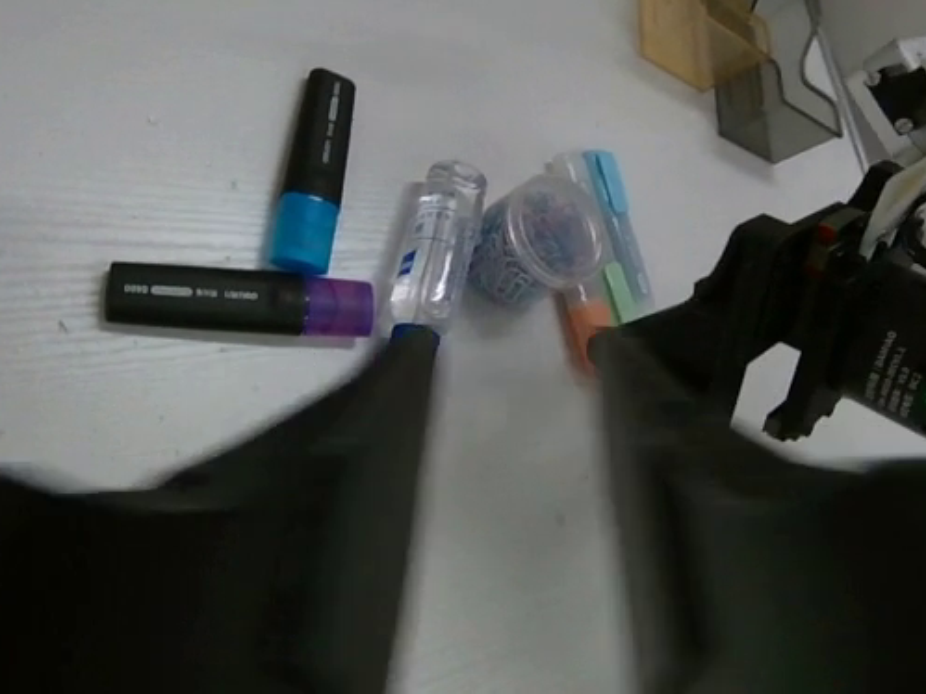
Need the left-right offset of the blue-white pen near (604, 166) wrt the fingertips. Reply in plain English. The arm's lateral step to align the jaws with the blue-white pen is 0.046 m to the right.
how far in front of the tool tip is the blue-white pen, along the approach
Reply in plain English. Ignoring sideways offset, the blue-white pen is ahead of the fingertips along the gripper's axis by 0.251 m.
